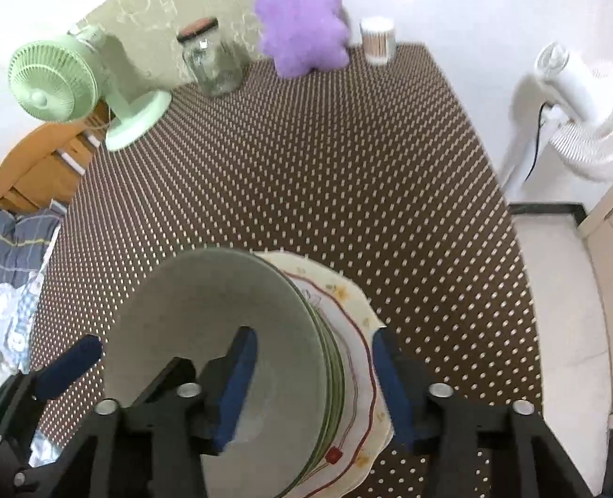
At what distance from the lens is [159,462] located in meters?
0.044

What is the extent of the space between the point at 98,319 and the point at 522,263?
1.593ft

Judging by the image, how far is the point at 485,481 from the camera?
5.62 inches

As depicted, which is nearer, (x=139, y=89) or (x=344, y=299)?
(x=344, y=299)

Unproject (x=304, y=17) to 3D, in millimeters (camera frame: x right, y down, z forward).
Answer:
(-5, -348, 331)

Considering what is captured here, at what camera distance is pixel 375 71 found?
15.45 inches

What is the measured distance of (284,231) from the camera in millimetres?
288

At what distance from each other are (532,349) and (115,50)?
0.833 metres

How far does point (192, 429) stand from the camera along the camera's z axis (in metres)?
0.061

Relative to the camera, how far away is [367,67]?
15.86 inches

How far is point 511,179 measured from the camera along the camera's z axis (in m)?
0.564

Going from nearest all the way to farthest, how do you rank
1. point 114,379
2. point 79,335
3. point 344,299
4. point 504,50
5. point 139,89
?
point 114,379
point 344,299
point 79,335
point 504,50
point 139,89

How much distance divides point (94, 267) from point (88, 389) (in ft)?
0.563

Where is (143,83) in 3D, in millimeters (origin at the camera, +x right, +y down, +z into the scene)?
(-375, -384, 507)

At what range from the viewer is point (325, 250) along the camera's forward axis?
0.269 metres

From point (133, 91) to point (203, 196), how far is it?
460mm

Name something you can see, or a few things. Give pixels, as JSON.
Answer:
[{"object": "nested green bowls", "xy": [280, 331]}]

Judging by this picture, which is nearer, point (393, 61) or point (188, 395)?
point (188, 395)
